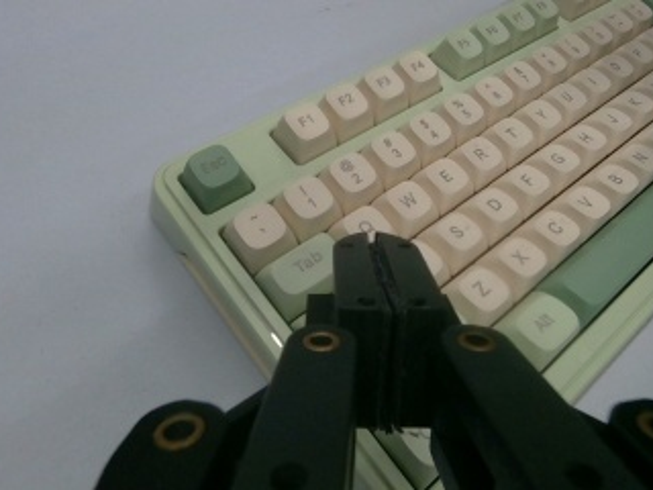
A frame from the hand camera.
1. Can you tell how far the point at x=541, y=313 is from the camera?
0.132 metres or so.
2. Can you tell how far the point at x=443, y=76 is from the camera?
0.193 metres or so.
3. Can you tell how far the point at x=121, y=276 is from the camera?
0.164 metres or so.
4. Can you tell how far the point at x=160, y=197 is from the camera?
0.150 metres or so.
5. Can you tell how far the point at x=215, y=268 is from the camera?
0.138 metres or so.
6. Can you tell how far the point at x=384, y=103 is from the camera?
0.171 metres or so.
